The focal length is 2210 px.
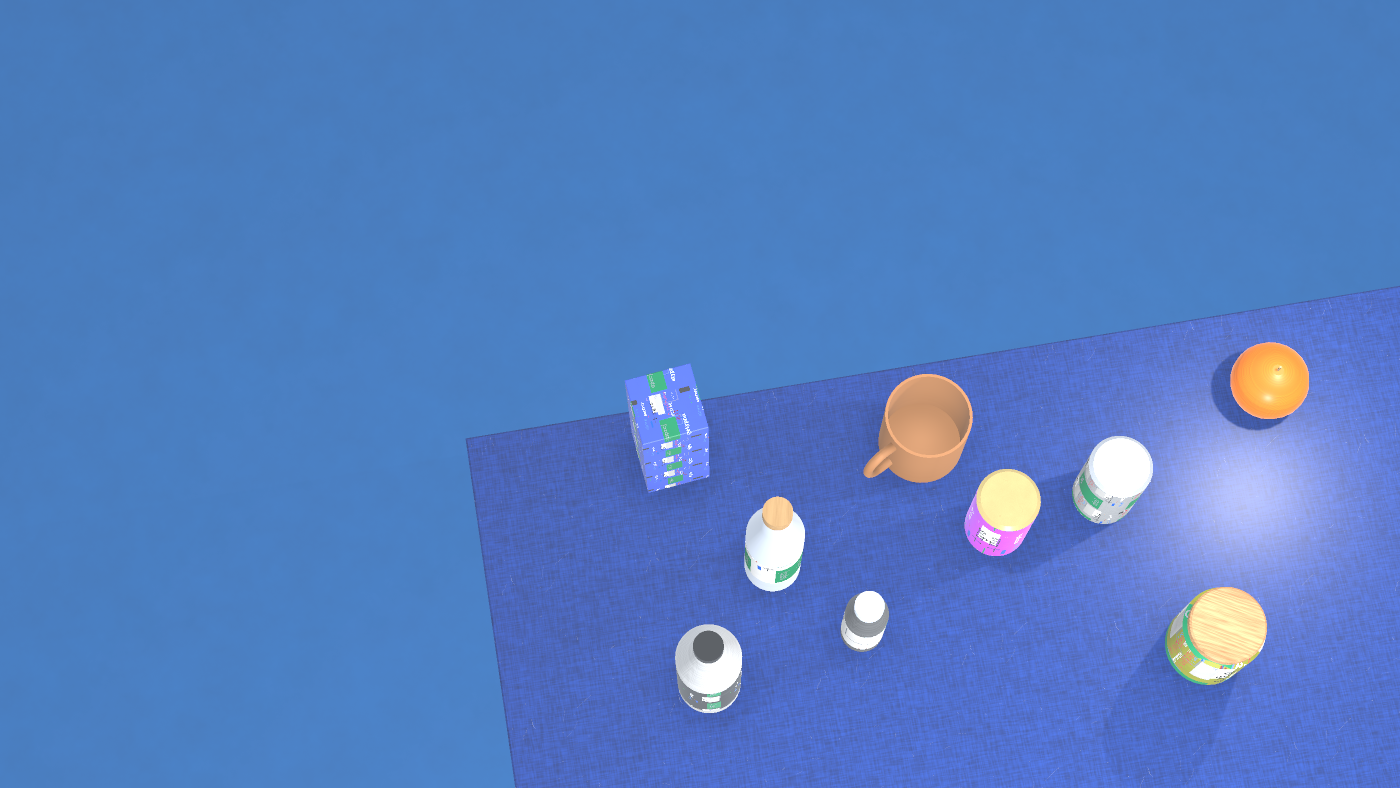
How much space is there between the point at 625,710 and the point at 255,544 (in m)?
1.153

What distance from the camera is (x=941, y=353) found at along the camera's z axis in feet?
11.121

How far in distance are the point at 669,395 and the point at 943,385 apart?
12.22 inches

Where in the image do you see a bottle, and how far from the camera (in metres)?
(864, 621), 2.225 metres

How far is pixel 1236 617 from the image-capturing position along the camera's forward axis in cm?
222.7

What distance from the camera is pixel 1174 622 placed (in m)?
2.302

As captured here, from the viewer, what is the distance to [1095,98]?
3.512 meters

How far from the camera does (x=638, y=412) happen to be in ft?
7.282

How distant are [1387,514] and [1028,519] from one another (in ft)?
1.388

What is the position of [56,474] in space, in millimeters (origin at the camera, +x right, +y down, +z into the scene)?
(-973, 122, 3345)

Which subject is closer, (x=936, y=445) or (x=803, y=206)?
(x=936, y=445)

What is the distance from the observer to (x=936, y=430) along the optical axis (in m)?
2.407

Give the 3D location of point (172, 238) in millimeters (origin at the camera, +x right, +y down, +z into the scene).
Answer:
(-824, -243, 3456)

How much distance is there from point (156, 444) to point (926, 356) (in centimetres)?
118.0

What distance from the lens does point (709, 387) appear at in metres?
3.377

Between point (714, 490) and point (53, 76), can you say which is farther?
point (53, 76)

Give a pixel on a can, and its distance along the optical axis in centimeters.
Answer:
[1112, 479], 226.8 centimeters

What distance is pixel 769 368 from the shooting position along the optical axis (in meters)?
3.385

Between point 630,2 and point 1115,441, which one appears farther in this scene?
point 630,2
